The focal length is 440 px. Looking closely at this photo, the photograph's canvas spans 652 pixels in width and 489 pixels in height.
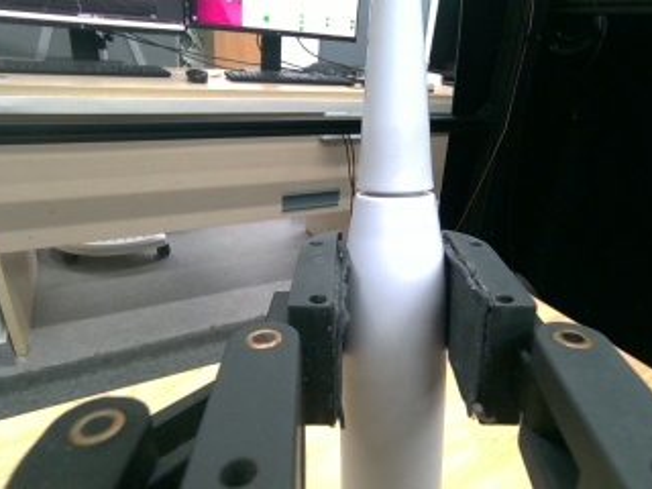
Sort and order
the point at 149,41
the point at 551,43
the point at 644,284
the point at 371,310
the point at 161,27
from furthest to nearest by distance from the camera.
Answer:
the point at 149,41, the point at 161,27, the point at 551,43, the point at 644,284, the point at 371,310

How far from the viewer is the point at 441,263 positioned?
0.10 meters

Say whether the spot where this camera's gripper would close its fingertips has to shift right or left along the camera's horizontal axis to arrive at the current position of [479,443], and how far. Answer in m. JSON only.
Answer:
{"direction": "right", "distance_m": 0.112}

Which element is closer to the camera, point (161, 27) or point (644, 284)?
point (644, 284)

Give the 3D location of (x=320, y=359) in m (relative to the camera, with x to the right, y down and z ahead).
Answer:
(-0.001, 0.020, 0.078)

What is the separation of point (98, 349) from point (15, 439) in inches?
41.86

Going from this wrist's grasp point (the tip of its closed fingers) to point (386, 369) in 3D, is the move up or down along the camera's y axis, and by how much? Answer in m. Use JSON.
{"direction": "down", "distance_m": 0.019}

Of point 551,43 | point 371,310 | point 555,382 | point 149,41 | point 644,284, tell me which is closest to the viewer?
point 555,382

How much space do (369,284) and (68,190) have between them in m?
1.28

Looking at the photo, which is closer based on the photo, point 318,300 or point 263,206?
point 318,300

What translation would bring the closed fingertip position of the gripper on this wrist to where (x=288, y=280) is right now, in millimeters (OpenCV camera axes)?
(-158, 130, 1606)

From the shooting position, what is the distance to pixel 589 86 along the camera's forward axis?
47.65 inches

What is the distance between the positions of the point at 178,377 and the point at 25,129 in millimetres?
668

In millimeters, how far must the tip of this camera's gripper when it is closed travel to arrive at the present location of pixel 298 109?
1107

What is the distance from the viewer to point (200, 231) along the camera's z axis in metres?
2.06

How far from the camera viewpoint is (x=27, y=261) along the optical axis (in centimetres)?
152.1

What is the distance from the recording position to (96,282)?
1.62 metres

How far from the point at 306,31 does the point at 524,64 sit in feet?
2.50

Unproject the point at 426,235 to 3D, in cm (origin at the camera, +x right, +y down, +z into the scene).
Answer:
(2.1, -0.2, 9.3)

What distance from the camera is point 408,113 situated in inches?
3.58

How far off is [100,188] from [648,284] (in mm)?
1461

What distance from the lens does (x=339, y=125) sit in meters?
1.07

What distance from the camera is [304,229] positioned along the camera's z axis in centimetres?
217.8

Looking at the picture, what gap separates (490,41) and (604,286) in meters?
0.76

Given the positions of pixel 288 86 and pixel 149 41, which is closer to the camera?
pixel 288 86

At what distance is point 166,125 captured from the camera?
91.8 centimetres

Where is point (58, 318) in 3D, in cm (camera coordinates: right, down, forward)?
(-83.9, 23.4, 142.1)
